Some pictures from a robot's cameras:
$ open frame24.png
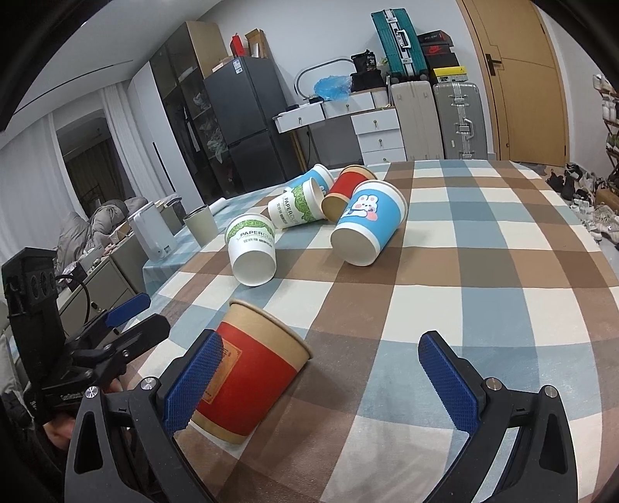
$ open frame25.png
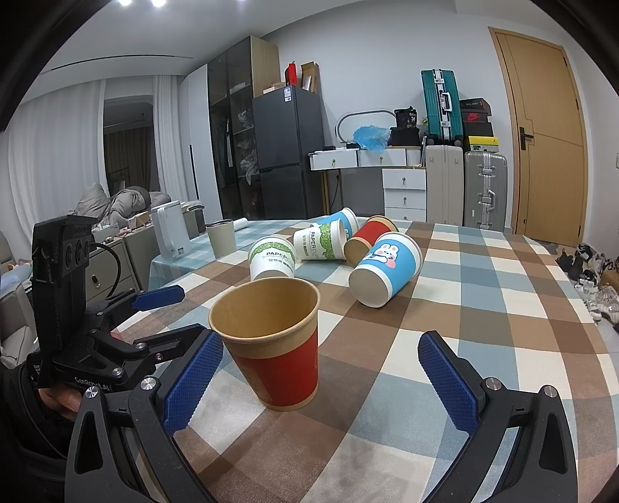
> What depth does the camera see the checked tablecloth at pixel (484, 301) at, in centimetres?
25.9 cm
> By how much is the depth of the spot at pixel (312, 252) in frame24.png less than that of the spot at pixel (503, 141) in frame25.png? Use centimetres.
131.6 cm
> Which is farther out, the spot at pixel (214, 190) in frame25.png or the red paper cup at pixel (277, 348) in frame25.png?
the spot at pixel (214, 190) in frame25.png
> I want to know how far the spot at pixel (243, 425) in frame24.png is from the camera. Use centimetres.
12.3 cm
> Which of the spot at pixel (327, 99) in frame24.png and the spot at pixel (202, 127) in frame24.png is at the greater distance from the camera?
the spot at pixel (202, 127) in frame24.png
